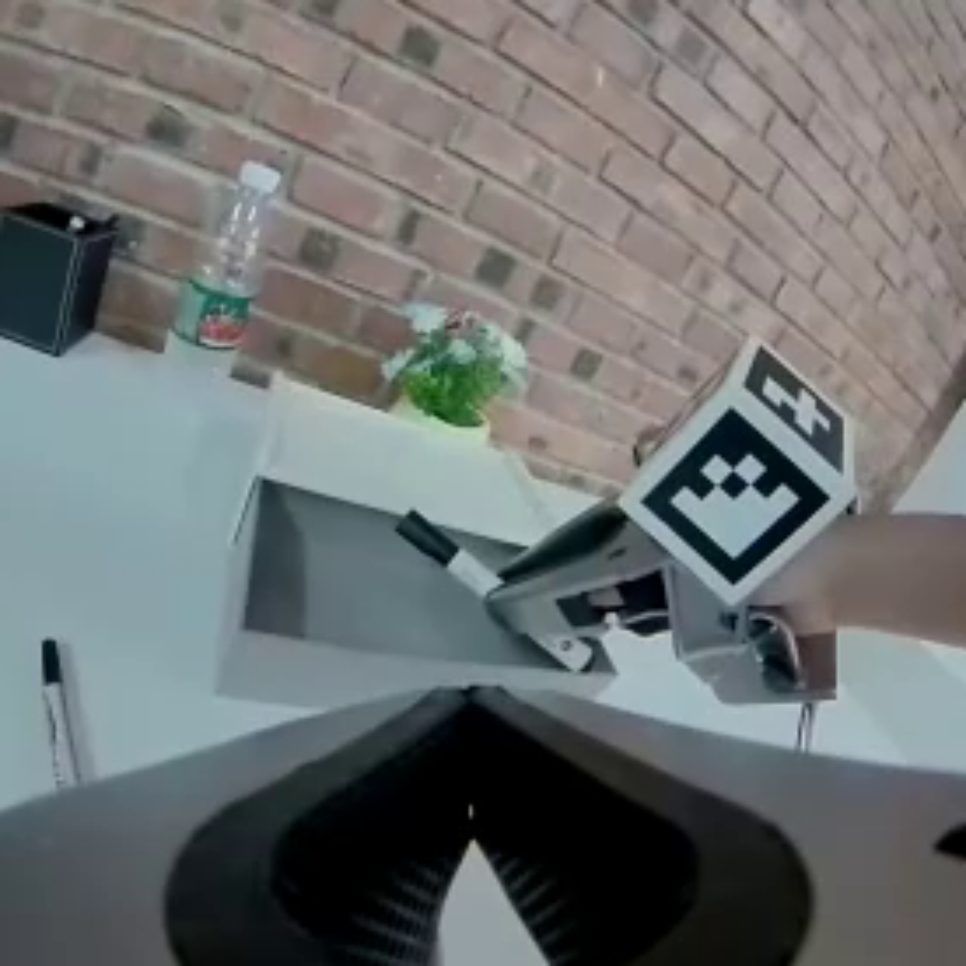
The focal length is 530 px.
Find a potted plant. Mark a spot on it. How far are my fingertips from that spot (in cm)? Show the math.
Where the fingertips would meet: at (490, 661), depth ≈ 11.0 cm
Potted plant: at (456, 362), depth ≈ 51.8 cm
Ahead = object depth - fingertip depth = 51.8 - 11.0 = 40.8 cm
Right of the fingertips ≈ -0.6 cm
Down from the fingertips ≈ -10.9 cm
Straight-line distance = sqrt(ahead^2 + right^2 + down^2) = sqrt(40.8^2 + (-0.6)^2 + (-10.9)^2) = 42.2 cm
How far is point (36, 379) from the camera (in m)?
0.387
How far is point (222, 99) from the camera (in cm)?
45.1
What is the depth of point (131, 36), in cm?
39.8
